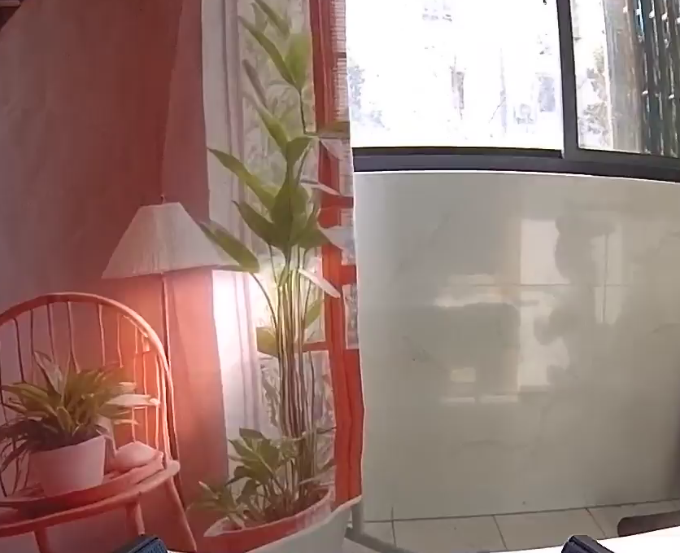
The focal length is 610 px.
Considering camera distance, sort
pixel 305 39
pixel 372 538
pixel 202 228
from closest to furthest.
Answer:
1. pixel 202 228
2. pixel 305 39
3. pixel 372 538

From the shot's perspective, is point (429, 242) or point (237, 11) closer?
point (237, 11)

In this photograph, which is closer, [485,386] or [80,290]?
[80,290]

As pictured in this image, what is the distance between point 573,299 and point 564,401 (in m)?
0.295

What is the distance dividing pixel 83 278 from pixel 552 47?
4.657 ft

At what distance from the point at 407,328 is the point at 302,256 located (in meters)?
0.442

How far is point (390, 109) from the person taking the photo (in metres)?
1.699

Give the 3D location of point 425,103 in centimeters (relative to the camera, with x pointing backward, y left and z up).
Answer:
(-169.0, -23.8, 50.3)

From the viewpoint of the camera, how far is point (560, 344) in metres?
1.601

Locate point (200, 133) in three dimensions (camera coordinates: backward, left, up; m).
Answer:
(-1.087, 0.254, 0.269)

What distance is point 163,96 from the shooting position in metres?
1.026

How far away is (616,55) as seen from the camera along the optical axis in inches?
65.89

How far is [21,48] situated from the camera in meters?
0.834

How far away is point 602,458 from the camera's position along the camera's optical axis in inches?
64.17

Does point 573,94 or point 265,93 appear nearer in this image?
point 265,93

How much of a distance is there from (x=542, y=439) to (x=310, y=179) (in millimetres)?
984

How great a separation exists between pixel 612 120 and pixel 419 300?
2.724 feet

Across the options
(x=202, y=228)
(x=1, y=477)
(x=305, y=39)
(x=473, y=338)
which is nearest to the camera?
(x=1, y=477)

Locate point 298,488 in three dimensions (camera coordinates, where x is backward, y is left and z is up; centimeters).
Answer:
(-128.1, 9.3, -46.2)

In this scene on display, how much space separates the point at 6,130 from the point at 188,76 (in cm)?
35.3

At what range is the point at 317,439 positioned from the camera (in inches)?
51.97

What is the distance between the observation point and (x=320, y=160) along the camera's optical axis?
130.5 centimetres

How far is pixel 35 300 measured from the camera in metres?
0.886
